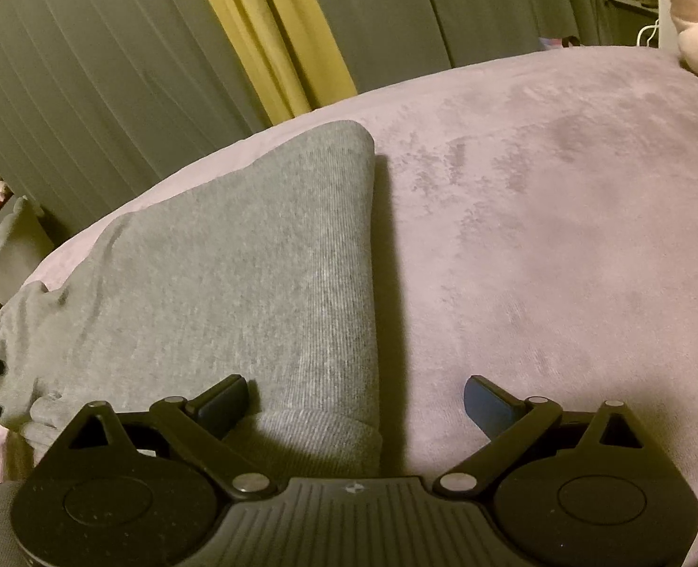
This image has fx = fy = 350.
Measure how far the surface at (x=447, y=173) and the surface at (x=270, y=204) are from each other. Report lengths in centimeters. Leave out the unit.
13.6
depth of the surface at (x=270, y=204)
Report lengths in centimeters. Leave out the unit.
22.1
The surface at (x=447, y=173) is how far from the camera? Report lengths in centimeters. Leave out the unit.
25.7
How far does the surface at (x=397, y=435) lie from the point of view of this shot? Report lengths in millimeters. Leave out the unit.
147
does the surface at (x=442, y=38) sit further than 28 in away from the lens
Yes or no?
Yes
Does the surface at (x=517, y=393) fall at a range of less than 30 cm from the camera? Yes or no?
Yes
